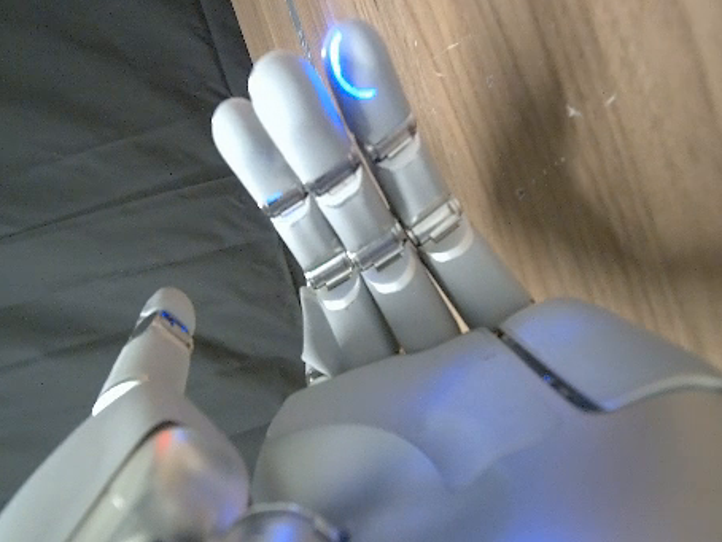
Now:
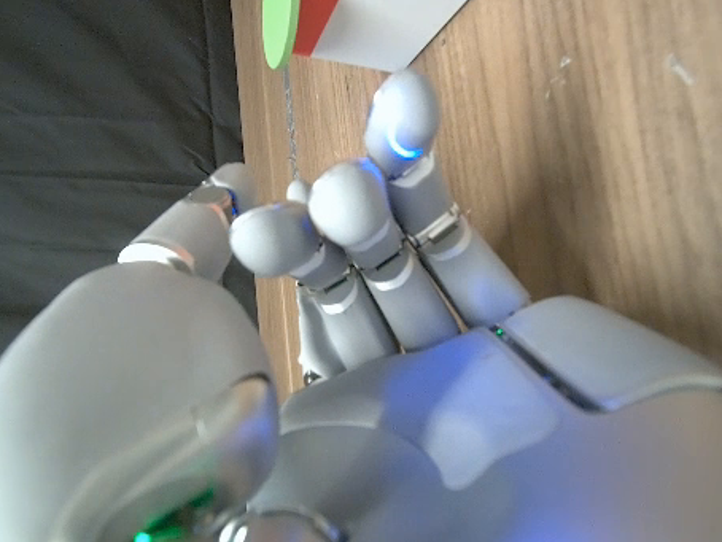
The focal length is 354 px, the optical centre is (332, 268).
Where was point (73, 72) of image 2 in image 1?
[93, 99]
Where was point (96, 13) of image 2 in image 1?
[94, 30]
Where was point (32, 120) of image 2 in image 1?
[73, 159]
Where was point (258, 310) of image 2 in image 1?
hidden
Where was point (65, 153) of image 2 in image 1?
[111, 181]
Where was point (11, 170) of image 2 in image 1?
[72, 214]
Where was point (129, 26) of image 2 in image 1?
[127, 30]
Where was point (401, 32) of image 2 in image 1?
out of view
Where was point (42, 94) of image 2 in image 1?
[73, 132]
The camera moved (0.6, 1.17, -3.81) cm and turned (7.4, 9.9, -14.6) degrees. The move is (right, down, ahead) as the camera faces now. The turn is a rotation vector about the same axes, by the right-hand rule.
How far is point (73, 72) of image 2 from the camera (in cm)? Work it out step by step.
Same point in image 1: (93, 99)
Lens distortion: small, but non-square pixels can throw off triangulation
Estimated depth ≈ 57.2 cm
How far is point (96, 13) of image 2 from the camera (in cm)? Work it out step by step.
Same point in image 1: (94, 30)
Lens distortion: small, but non-square pixels can throw off triangulation
Estimated depth ≈ 58.9 cm
